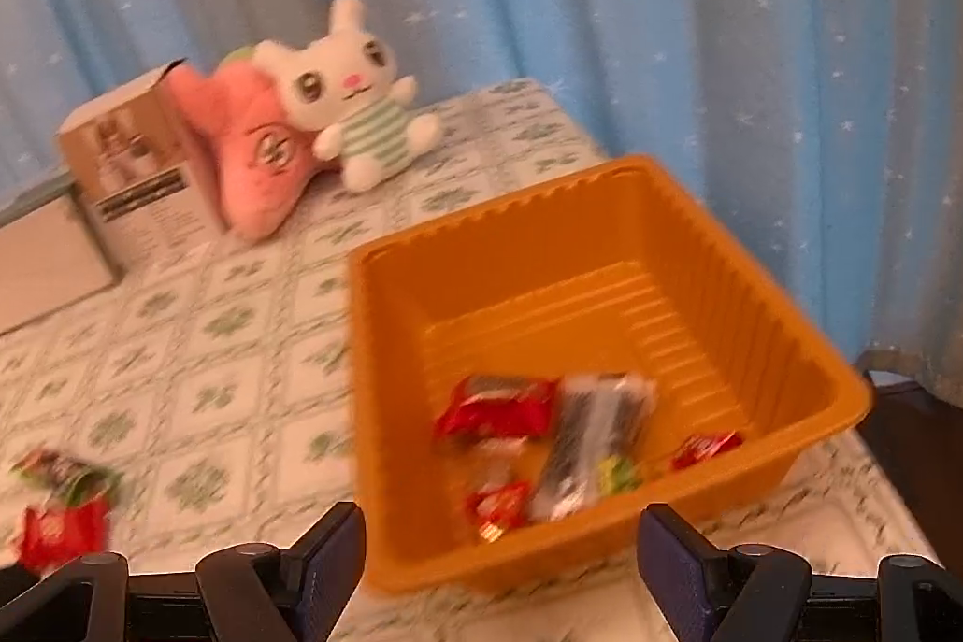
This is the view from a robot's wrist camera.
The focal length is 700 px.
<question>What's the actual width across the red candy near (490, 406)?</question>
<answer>1.3 in</answer>
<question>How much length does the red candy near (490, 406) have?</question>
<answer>2.2 in</answer>
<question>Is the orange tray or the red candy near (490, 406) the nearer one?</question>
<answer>the red candy</answer>
